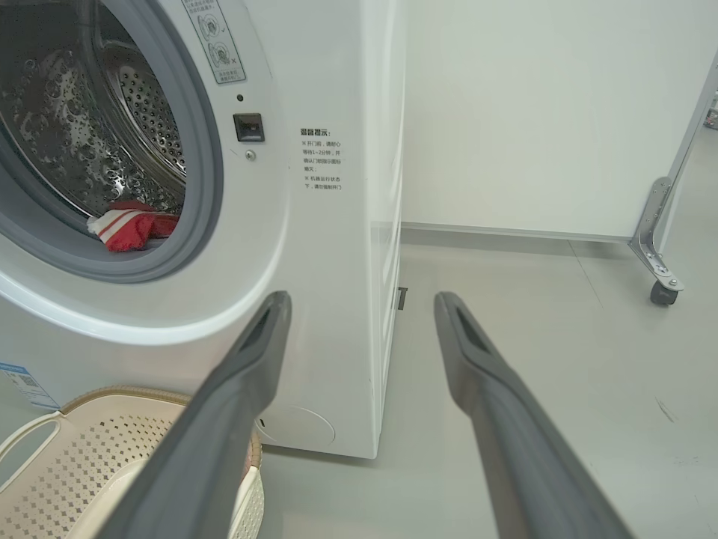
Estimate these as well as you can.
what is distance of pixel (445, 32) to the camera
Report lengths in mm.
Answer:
Approximately 668 millimeters.
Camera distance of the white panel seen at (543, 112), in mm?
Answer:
That's 723 millimeters.
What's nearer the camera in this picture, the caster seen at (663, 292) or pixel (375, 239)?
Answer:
Pixel (375, 239), it seems.
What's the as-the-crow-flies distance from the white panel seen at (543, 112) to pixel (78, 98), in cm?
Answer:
Best guess: 81.1 centimeters.
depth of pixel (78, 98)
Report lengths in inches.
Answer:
Looks like 20.9 inches.
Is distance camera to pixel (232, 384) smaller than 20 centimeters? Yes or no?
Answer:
Yes.
